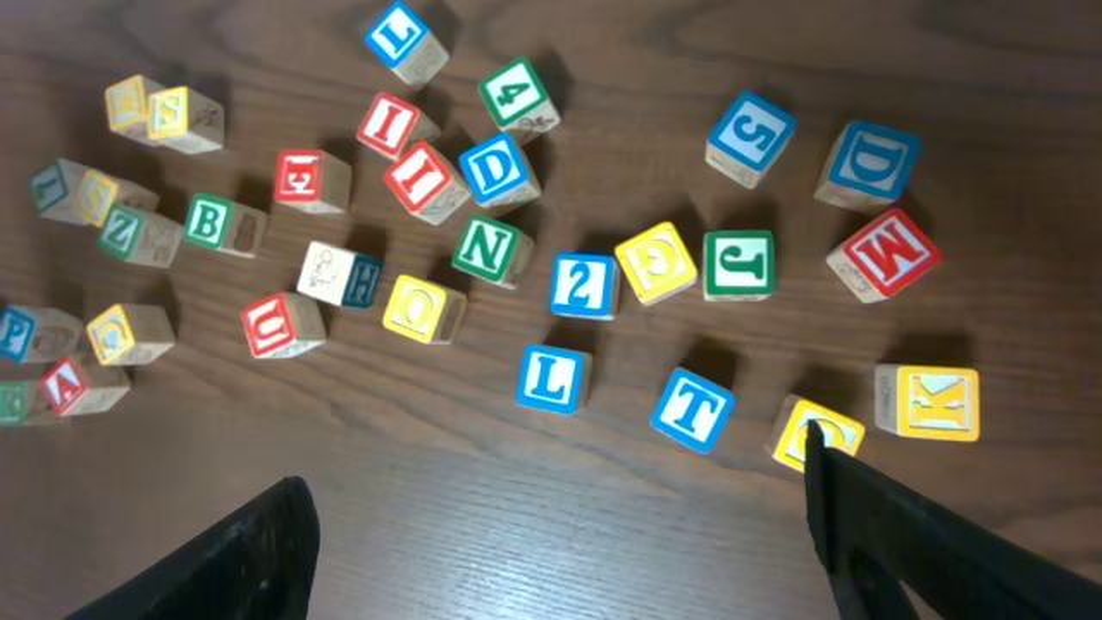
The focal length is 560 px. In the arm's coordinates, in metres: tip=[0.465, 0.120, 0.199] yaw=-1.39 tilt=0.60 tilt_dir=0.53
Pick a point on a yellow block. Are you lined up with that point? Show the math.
Yellow block: pixel (656, 259)
Going straight down, the gripper lands at: (638, 425)
Gap right in the picture: about 0.013 m
Gap up in the picture: about 0.080 m
Picture right, in the arm's axes = (cos(yaw), sin(yaw)) = (cos(-1.39), sin(-1.39)) = (0.180, -0.984)
Picture up, in the arm's axes = (-sin(yaw), cos(yaw)) = (0.984, 0.180)
Move = gap right * picture right + gap up * picture up = 0.013 * (0.180, -0.984) + 0.080 * (0.984, 0.180) = (0.081, 0.002) m
New position = tip + move = (0.465, 0.120) + (0.081, 0.002) = (0.546, 0.122) m
Distance to move = sqrt(0.081^2 + 0.002^2) = 0.081 m
Lined up (within 0.02 m)? 0.081 >= 0.02, so no
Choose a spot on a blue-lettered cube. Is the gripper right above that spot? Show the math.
Blue-lettered cube: pixel (751, 135)
Going straight down, the gripper lands at: (638, 425)
Gap right in the picture: about 0.058 m
Gap up in the picture: about 0.136 m
Picture right, in the arm's axes = (cos(yaw), sin(yaw)) = (cos(-1.39), sin(-1.39)) = (0.180, -0.984)
Picture up, in the arm's axes = (-sin(yaw), cos(yaw)) = (0.984, 0.180)
Move = gap right * picture right + gap up * picture up = 0.058 * (0.180, -0.984) + 0.136 * (0.984, 0.180) = (0.144, -0.033) m
New position = tip + move = (0.465, 0.120) + (0.144, -0.033) = (0.609, 0.087) m
Distance to move = sqrt(0.144^2 + (-0.033)^2) = 0.148 m
Lined up (within 0.02 m)? 0.148 >= 0.02, so no
